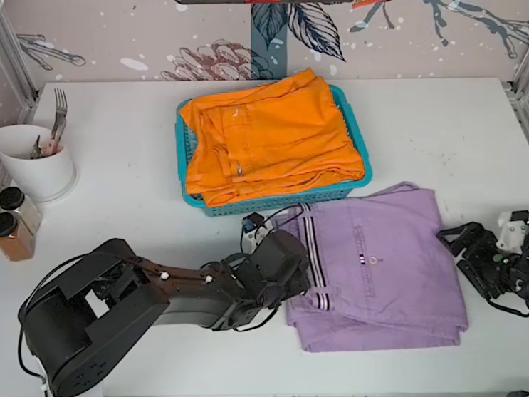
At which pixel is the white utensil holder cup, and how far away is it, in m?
(51, 177), 0.990 m
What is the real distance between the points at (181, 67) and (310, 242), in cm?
53.7
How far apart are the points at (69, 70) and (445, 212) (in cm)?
89.7
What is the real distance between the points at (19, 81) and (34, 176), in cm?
34.1
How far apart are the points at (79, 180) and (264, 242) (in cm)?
50.6
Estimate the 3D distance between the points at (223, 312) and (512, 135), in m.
0.832
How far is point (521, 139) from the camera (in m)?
1.145
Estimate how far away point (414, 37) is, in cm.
120.4
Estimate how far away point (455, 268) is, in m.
0.929
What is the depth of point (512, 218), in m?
0.877
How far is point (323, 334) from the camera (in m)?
0.847
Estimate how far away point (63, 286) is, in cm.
50.3
